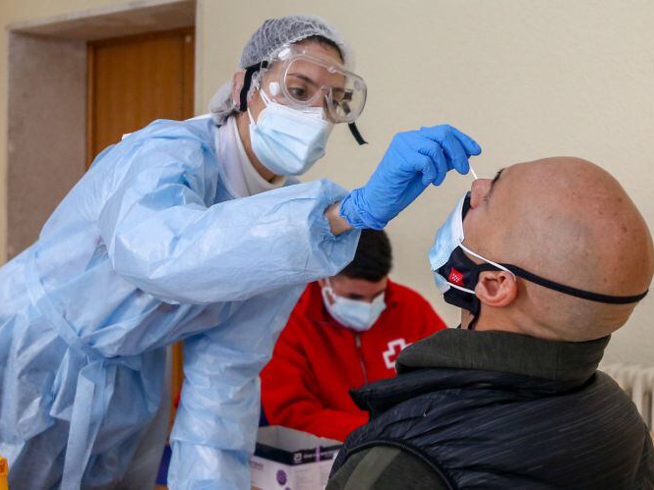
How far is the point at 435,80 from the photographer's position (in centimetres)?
288

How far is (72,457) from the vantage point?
154cm

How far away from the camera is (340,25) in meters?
3.10

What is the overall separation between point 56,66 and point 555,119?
2.64 meters

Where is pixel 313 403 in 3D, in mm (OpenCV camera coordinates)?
(-36, 404, 2235)

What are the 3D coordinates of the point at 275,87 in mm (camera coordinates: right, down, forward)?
(-91, -281, 1561)

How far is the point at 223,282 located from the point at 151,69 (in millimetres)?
3092

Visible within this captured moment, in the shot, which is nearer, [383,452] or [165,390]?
[383,452]

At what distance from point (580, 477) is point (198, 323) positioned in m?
0.78

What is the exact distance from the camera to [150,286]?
3.98 ft

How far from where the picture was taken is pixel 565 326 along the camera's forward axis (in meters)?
1.03

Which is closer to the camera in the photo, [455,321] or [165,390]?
[165,390]

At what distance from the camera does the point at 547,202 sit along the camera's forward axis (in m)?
1.00

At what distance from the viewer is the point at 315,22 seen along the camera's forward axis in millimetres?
1615

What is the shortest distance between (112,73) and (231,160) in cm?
291

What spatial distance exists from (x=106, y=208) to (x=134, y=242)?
14 centimetres

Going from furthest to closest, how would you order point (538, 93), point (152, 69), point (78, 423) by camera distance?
point (152, 69)
point (538, 93)
point (78, 423)

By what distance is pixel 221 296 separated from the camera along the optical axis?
3.89ft

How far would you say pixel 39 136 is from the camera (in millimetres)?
4234

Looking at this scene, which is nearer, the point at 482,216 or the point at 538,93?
the point at 482,216

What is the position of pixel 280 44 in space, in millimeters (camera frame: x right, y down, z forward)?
(-83, -361, 1574)

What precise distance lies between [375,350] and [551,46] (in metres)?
1.05

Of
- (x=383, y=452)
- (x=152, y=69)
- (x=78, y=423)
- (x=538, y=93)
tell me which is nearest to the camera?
(x=383, y=452)
